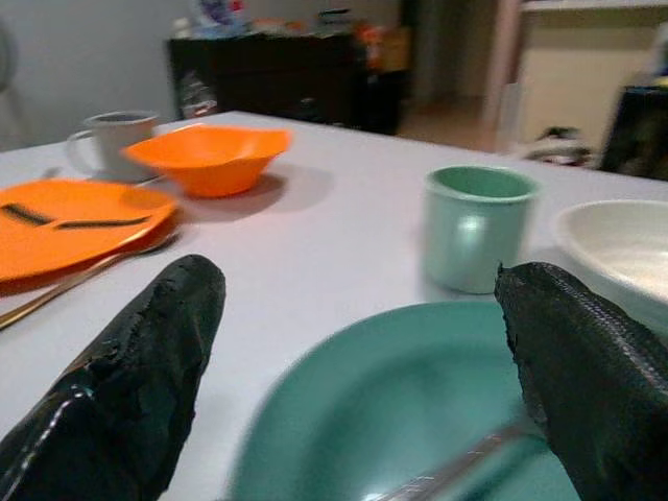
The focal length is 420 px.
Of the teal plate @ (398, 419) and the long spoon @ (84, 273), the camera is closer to the teal plate.
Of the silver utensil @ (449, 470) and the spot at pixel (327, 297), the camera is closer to the silver utensil @ (449, 470).
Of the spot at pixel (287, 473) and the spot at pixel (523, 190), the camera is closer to the spot at pixel (287, 473).
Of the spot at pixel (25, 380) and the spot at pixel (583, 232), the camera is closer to the spot at pixel (25, 380).
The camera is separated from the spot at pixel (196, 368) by 3.2 inches.
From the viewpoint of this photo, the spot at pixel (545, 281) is 3.2 inches away.
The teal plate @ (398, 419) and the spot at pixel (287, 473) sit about 2.5 inches from each other.
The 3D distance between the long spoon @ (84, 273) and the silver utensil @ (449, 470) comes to 12.1 inches.
